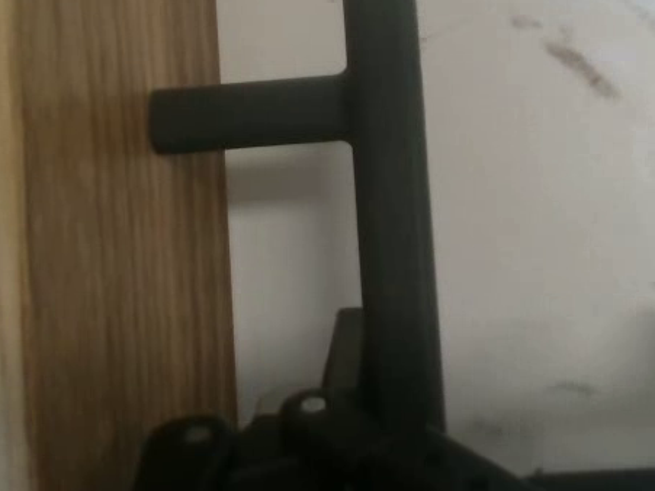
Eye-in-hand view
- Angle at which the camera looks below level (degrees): 80 deg
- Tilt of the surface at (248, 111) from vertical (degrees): 86 deg
